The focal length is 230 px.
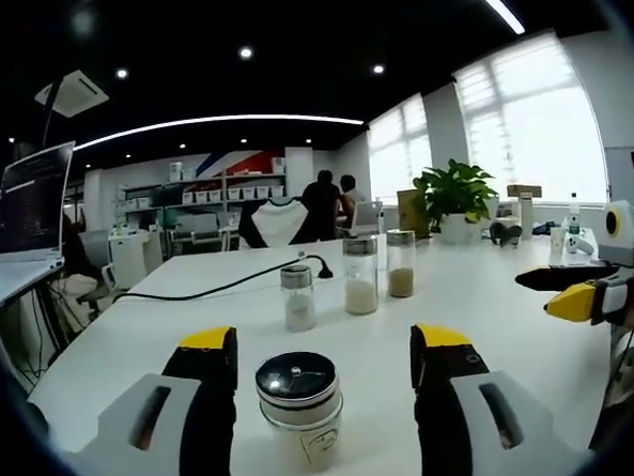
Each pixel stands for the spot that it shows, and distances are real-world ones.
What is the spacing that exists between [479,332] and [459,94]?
3.03 m

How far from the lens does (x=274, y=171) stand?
489.7 cm

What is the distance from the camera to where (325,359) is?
11.2 cm

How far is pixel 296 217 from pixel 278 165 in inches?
160.85

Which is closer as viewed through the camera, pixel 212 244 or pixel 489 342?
pixel 489 342

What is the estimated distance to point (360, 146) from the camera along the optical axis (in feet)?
14.66

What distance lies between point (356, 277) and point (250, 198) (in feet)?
15.66

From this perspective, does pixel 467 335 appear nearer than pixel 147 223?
Yes

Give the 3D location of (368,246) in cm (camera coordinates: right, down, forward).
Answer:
(7.6, 1.3, 33.1)

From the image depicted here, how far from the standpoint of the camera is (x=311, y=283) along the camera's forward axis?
311 millimetres

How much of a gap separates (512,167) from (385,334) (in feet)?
8.07

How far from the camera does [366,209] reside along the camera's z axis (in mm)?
2594

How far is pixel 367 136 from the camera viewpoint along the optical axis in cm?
418.7

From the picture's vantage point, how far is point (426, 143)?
9.070 feet

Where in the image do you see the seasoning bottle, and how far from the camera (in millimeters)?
[298, 405], 82 millimeters

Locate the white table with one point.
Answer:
(490, 296)

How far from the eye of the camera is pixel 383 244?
998 mm

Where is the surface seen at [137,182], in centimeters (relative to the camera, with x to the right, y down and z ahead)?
(-425.4, -124.9, 393.5)

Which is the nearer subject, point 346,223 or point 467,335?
point 467,335
